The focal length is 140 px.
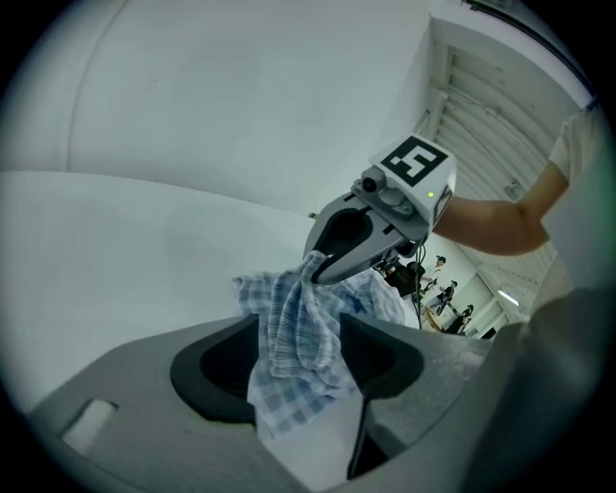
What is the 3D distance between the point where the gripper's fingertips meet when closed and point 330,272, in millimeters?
41

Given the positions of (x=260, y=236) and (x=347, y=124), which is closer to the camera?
(x=260, y=236)

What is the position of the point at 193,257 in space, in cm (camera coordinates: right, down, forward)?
(-13.8, 1.6, 15.6)

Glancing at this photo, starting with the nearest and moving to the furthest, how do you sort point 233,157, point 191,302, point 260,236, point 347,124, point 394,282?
point 191,302
point 260,236
point 233,157
point 347,124
point 394,282

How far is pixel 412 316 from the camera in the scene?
0.382 meters

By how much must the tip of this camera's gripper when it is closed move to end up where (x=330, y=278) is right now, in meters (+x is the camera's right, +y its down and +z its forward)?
(0.017, -0.021, 0.026)

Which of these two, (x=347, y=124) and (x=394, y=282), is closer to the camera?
(x=347, y=124)

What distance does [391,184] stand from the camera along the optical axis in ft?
0.422

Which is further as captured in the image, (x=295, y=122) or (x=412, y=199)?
(x=295, y=122)

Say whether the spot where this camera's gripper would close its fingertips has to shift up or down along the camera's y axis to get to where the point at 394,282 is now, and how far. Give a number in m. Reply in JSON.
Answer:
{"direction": "down", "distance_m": 0.492}

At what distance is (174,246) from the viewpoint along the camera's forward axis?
148 mm

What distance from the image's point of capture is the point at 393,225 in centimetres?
13.0

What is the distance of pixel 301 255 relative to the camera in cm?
31.8

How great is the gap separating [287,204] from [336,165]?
366 millimetres

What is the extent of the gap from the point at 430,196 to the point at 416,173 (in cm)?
2.8

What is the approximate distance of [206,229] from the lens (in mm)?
209

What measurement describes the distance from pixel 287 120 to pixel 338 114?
27.4 cm

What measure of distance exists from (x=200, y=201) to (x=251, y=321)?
29.0cm

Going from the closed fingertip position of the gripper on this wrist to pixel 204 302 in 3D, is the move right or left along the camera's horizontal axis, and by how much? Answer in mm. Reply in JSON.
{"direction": "left", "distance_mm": 108}

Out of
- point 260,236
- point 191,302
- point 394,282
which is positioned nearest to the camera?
point 191,302

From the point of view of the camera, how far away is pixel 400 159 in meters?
0.121

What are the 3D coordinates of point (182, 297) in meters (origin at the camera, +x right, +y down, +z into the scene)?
(-0.119, 0.051, 0.112)

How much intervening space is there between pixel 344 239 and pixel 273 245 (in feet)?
0.516

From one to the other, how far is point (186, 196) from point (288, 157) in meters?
0.399

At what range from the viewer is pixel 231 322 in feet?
0.227

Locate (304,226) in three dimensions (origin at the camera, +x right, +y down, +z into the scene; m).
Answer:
(0.000, -0.060, 0.485)

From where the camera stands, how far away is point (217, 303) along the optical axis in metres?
0.130
